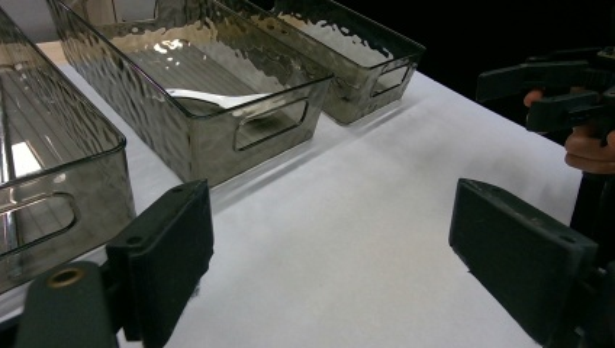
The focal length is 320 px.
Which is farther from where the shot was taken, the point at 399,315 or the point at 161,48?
the point at 161,48

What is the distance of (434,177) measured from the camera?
349 mm

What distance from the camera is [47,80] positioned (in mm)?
240

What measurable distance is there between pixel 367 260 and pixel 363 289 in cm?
2.6

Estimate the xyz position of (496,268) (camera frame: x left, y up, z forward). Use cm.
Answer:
(-4.6, -2.3, 7.7)

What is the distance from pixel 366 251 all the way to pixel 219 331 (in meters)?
0.12

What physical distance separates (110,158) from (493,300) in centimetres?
28.8

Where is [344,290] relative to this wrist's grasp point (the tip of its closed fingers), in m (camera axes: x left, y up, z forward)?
(-0.017, -0.076, 0.112)

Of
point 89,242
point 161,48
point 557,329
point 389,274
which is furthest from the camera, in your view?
point 161,48

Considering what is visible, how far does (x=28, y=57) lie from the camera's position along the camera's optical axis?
0.25m

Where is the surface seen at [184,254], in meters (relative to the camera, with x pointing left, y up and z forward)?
(0.031, -0.021, 0.081)

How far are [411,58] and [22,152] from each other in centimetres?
40.5

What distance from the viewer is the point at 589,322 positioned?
0.193ft

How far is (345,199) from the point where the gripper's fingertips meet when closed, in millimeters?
181

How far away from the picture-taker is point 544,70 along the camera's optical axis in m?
0.28

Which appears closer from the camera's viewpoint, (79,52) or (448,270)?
(448,270)

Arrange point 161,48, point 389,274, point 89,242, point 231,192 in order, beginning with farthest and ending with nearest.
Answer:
point 161,48 → point 231,192 → point 389,274 → point 89,242

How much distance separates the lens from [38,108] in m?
0.28

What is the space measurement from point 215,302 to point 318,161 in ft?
0.56

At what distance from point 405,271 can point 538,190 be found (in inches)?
9.77

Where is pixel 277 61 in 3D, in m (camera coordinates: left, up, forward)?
(0.032, 0.123, 0.342)

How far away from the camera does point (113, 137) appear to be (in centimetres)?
18.3

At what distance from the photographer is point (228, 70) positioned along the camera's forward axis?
15.99 inches

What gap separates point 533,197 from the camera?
0.36m

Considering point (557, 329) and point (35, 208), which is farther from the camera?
point (35, 208)

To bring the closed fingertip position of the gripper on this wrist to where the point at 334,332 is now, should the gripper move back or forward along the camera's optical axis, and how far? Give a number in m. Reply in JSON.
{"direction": "forward", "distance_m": 0.089}

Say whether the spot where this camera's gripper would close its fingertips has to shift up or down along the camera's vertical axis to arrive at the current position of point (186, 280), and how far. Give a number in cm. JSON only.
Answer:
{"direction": "down", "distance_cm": 2.0}
